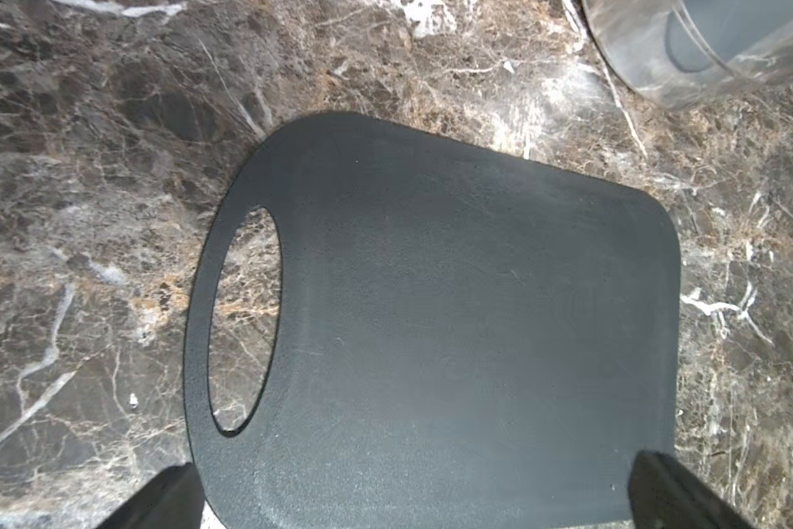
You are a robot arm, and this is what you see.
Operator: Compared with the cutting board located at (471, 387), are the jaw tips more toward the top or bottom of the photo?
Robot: Bottom.
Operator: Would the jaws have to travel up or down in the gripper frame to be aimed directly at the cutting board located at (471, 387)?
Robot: down
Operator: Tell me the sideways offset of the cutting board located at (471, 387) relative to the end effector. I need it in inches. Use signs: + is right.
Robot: 1.5
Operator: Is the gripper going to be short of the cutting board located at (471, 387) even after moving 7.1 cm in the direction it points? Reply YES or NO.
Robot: YES.
